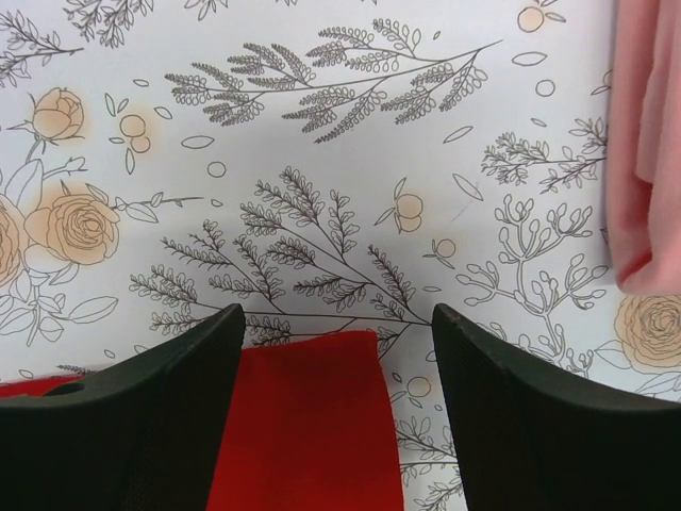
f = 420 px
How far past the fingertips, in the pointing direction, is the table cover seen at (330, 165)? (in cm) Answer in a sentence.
Ignoring sideways offset, the table cover seen at (330, 165) is ahead of the fingertips along the gripper's pointing direction by 3.8 cm.
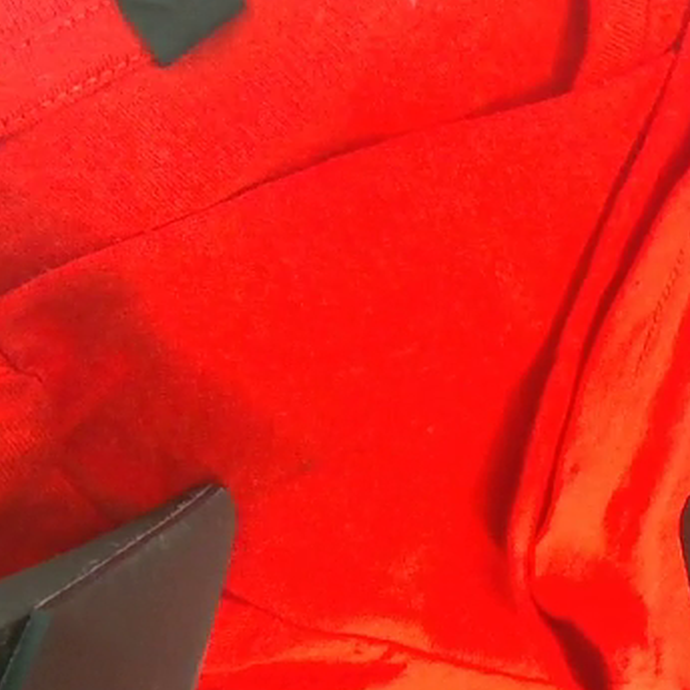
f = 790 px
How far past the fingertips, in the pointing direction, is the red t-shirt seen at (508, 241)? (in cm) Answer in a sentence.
Ignoring sideways offset, the red t-shirt seen at (508, 241) is ahead of the fingertips along the gripper's pointing direction by 4.3 cm.
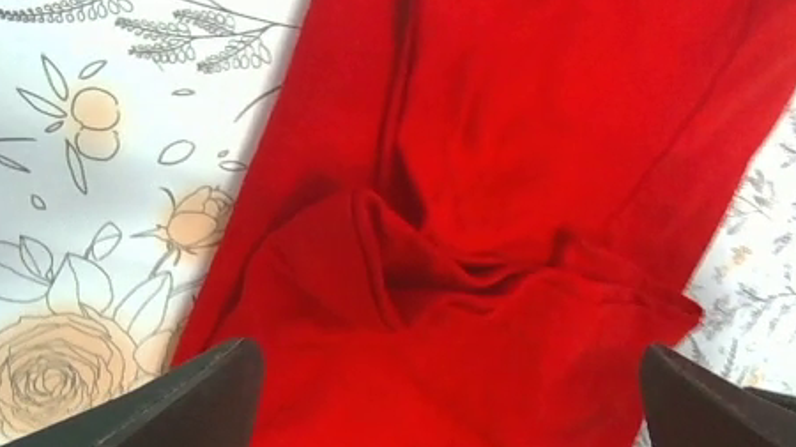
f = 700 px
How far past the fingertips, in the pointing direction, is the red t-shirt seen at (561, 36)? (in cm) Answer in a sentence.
Ignoring sideways offset, the red t-shirt seen at (561, 36) is ahead of the fingertips along the gripper's pointing direction by 12.4 cm.
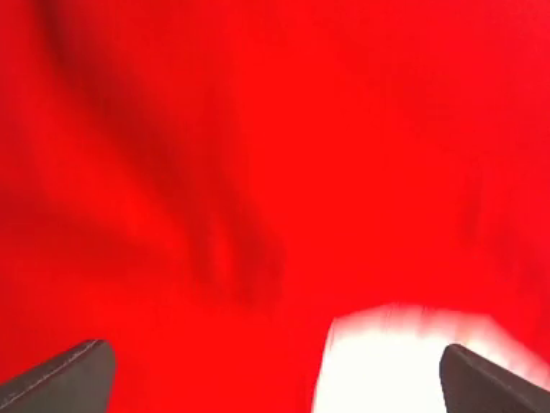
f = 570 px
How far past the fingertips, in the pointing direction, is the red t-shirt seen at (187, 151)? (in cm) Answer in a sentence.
Ignoring sideways offset, the red t-shirt seen at (187, 151) is ahead of the fingertips along the gripper's pointing direction by 10.6 cm.
